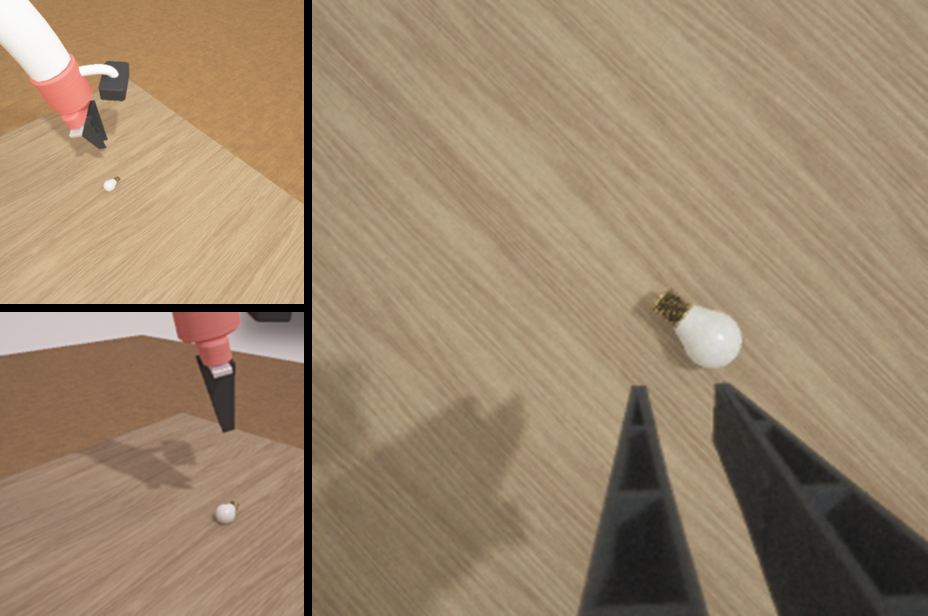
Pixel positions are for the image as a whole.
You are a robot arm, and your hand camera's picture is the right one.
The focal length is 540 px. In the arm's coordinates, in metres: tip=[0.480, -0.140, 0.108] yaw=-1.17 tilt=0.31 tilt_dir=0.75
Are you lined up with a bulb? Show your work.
Bulb: pixel (700, 331)
Going straight down, the gripper lands at: (663, 348)
Offset right in the image ≈ 0.016 m
Offset up in the image ≈ 0.010 m
Image right, in the arm's axes = (cos(yaw), sin(yaw)) = (cos(-1.17), sin(-1.17)) = (0.390, -0.921)
Image up, in the arm's axes = (-sin(yaw), cos(yaw)) = (0.921, 0.390)
Move = offset right * image right + offset up * image up = 0.016 * (0.390, -0.921) + 0.010 * (0.921, 0.390) = (0.015, -0.011) m
New position = tip + move = (0.480, -0.140) + (0.015, -0.011) = (0.495, -0.151) m
Distance to move = sqrt(0.015^2 + (-0.011)^2) = 0.019 m
Lined up (within 0.02 m)? 0.019 < 0.02, so yes
